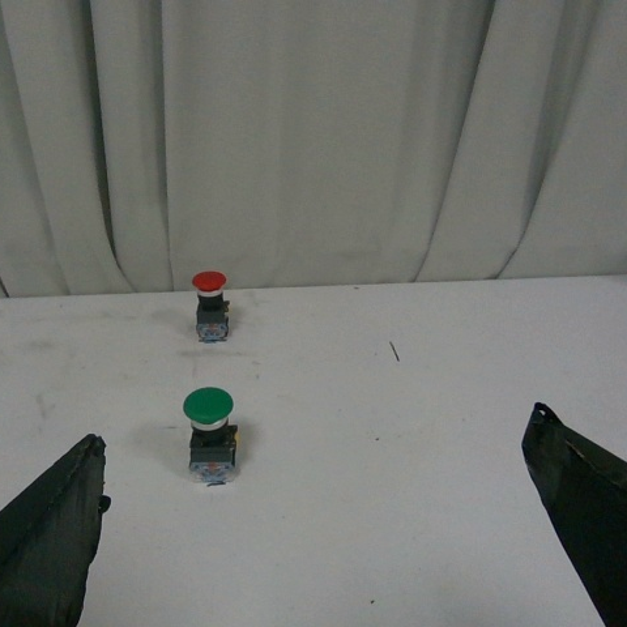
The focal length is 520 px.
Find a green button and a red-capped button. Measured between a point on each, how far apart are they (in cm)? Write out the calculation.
Green button: pixel (208, 405), depth ≈ 39.3 cm
Red-capped button: pixel (208, 281), depth ≈ 57.4 cm
Difference in the image plane ≈ 10.8 cm
Depth difference = 57.4 - 39.3 = 18.1 cm
Total distance = sqrt(difference in the image plane^2 + depth difference^2) = sqrt(10.8^2 + 18.1^2) = 21.1 cm
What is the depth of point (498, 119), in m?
0.572
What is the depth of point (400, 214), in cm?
64.8
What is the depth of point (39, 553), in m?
0.075
